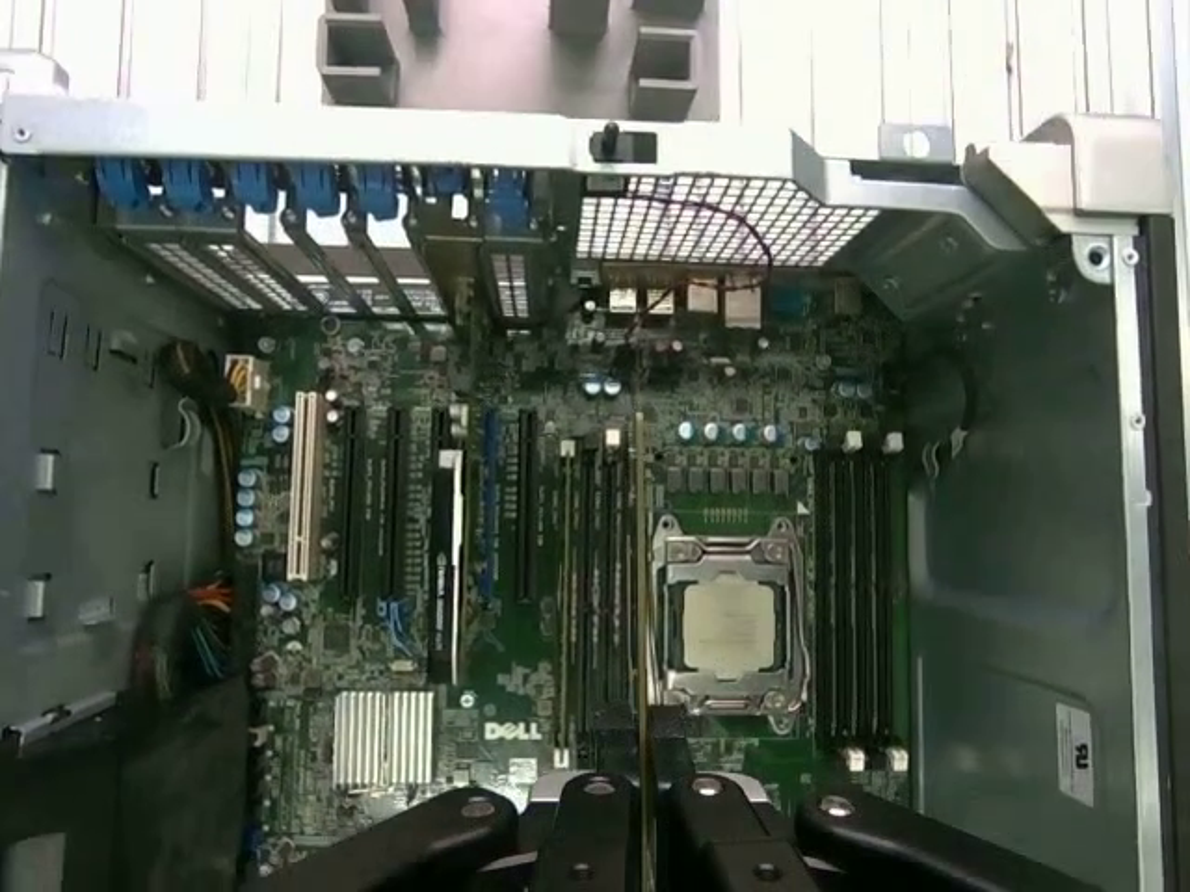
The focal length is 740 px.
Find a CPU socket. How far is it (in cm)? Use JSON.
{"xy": [729, 655], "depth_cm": 34.4}
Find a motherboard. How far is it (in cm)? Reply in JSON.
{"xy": [510, 537], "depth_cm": 34.9}
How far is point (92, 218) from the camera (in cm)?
23.9
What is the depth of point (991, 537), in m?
0.299
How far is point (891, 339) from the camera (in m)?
0.371
